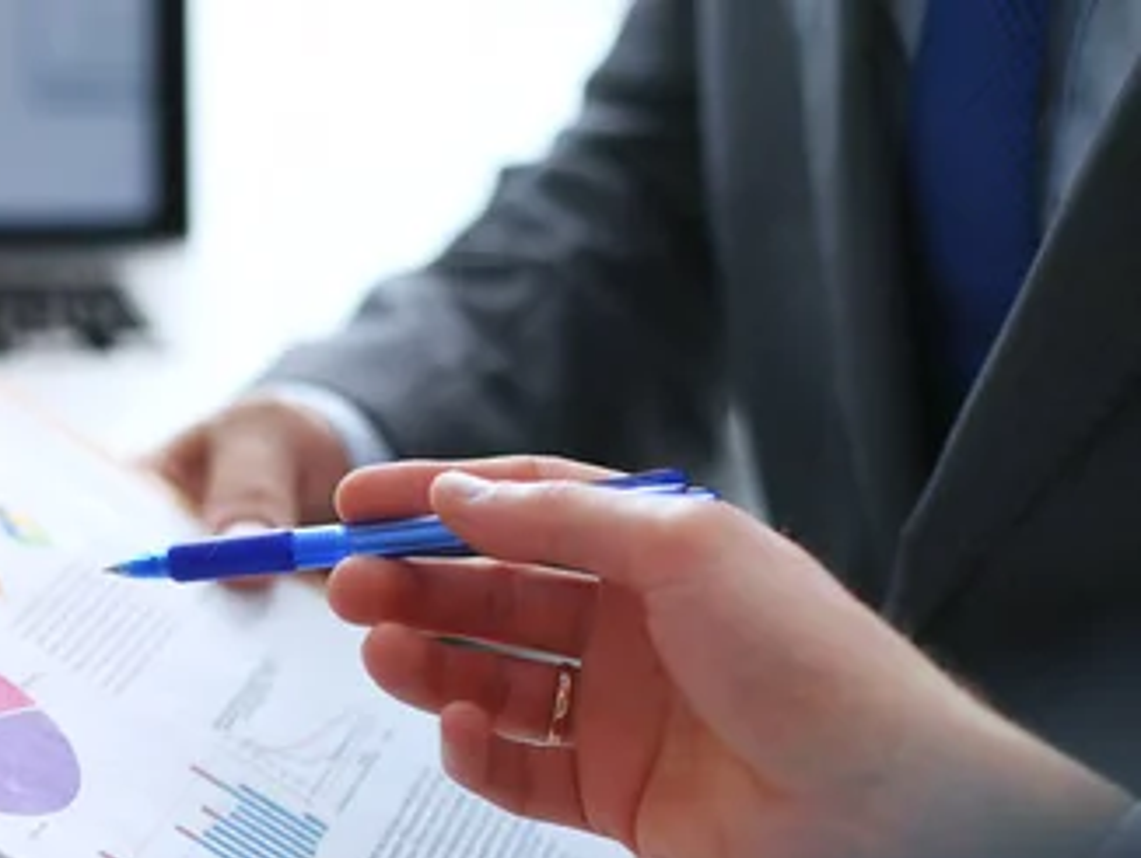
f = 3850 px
how long is the thing, the blue pen seen at x=337, y=541 -> Roughly 135 millimetres.
